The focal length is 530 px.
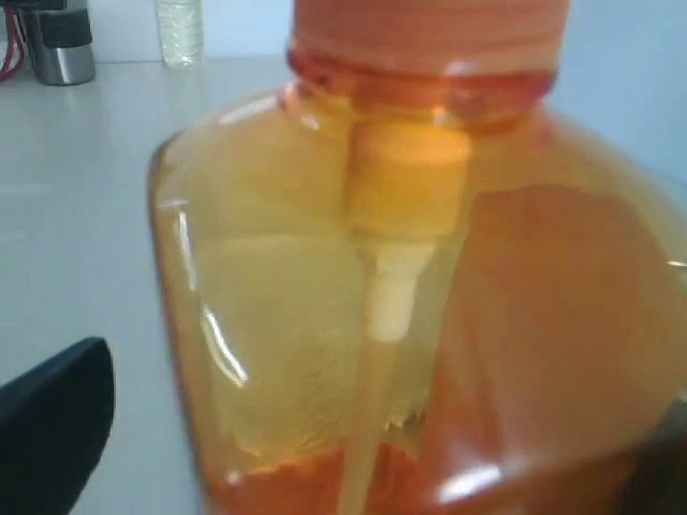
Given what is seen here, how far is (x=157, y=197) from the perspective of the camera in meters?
0.471

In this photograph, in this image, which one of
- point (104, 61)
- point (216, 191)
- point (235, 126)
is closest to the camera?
point (216, 191)

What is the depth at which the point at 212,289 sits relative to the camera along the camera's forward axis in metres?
0.363

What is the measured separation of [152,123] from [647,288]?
52.6 centimetres

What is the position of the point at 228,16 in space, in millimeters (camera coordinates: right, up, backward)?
(-174, 335, -812)

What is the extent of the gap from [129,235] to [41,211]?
3.41 inches

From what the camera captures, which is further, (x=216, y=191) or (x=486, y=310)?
(x=216, y=191)

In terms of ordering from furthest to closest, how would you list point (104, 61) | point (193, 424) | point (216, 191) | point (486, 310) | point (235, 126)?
point (104, 61), point (235, 126), point (216, 191), point (486, 310), point (193, 424)

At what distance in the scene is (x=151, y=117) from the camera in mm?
632

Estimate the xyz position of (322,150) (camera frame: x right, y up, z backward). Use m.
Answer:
(-0.021, 0.094, -0.583)

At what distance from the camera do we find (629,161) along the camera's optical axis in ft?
1.947

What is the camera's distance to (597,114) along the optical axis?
2.053ft

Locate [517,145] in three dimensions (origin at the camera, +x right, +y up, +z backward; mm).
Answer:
(208, 107, -628)

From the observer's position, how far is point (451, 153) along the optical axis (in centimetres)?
60.0

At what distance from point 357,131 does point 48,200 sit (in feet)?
1.099

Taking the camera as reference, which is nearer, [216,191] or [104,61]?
[216,191]

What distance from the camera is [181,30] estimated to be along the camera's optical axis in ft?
2.524

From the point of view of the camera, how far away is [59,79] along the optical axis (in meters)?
0.696

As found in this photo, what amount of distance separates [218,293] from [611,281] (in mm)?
294

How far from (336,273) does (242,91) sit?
1.416 feet

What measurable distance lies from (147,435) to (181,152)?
13.80 inches

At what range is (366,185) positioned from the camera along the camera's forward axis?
518 mm
